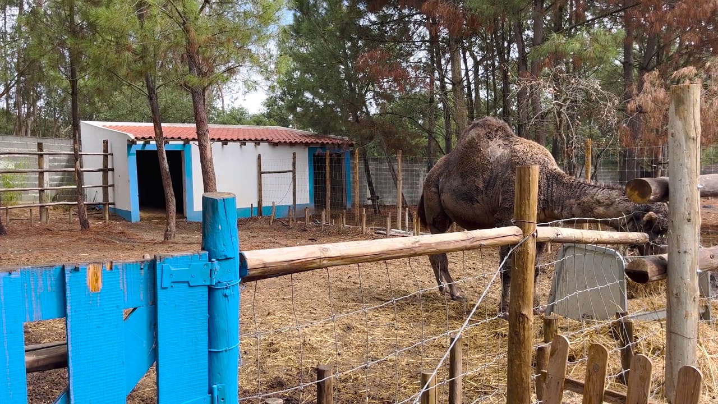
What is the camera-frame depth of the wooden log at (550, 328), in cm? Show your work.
Opposite edges: (550, 315), (550, 342)
Real size across the view ≈ 16.6 cm
Size in pixels = 342 - 315 = 27 px
Focal length ≈ 510 px
Depth = focal length × real size / size in pixels = 510 × 16.6 / 27 = 313.6 cm
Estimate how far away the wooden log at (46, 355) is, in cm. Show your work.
Opposite edges: (25, 359), (67, 354)
Real size across the view ≈ 12.6 cm
Size in pixels = √((67 - 25)² + (359 - 354)²) = 42 px
Depth = focal length × real size / size in pixels = 510 × 12.6 / 42 = 153.0 cm
